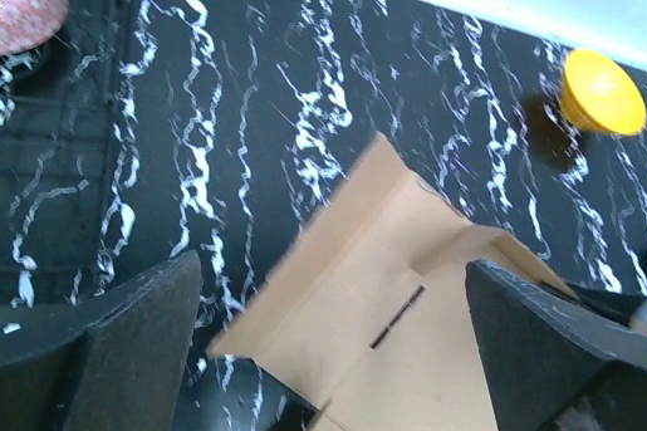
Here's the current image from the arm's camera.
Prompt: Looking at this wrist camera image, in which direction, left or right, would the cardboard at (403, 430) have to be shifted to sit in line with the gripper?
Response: Left.

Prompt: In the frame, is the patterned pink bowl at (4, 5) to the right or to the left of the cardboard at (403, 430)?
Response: Left.

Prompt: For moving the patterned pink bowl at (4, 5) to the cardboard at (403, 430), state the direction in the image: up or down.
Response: Down.

